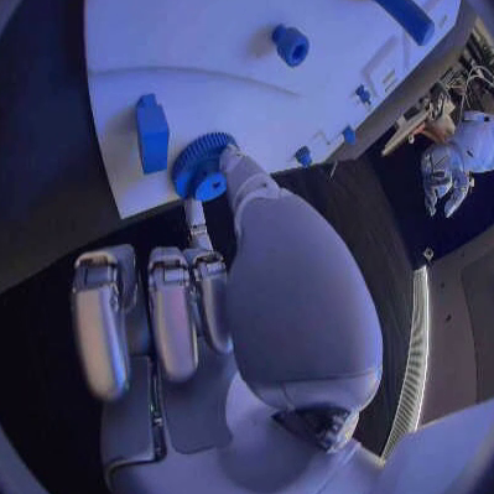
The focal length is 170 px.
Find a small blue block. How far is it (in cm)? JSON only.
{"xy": [152, 126], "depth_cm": 5.6}
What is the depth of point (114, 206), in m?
0.114
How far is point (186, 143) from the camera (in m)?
0.106
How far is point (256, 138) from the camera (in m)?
0.147
